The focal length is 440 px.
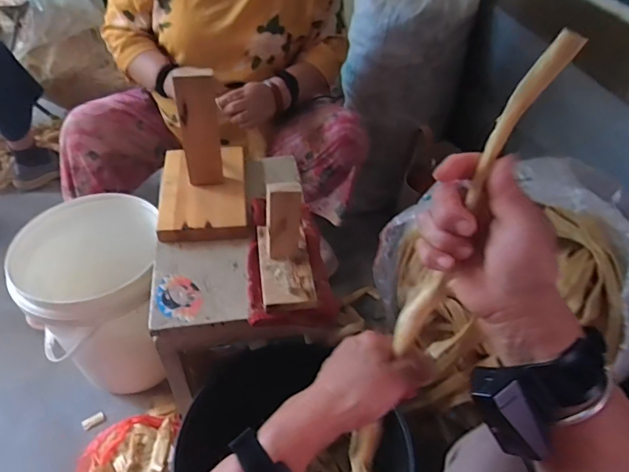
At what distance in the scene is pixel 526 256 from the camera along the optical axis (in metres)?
0.29

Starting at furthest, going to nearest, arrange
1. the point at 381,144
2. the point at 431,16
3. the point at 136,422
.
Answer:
the point at 381,144 > the point at 431,16 > the point at 136,422

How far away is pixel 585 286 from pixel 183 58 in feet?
2.71

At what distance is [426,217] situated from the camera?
33.2 centimetres

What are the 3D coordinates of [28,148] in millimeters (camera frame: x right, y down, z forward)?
(-893, -272, 1333)

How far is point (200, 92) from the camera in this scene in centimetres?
62.7

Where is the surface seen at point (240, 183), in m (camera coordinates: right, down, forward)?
(-0.122, -0.086, 0.725)

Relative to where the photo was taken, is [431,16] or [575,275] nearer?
[575,275]

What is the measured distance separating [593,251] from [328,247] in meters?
0.64

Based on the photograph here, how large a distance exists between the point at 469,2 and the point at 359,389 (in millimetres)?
990

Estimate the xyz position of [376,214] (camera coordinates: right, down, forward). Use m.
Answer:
(0.180, -0.062, 1.324)

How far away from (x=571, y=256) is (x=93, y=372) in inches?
35.48

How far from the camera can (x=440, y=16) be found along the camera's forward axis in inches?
40.23

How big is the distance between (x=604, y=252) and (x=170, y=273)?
57.9 cm

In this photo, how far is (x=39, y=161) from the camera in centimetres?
136.9

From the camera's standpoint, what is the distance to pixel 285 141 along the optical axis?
3.159ft

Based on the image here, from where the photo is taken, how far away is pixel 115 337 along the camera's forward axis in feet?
3.01

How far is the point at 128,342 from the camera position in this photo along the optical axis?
0.93 meters

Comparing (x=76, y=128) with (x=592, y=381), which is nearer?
(x=592, y=381)

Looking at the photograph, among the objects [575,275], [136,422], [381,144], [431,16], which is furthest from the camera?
[381,144]

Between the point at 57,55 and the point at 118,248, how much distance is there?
93.7 cm

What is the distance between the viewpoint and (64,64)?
4.840 feet

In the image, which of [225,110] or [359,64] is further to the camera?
[359,64]
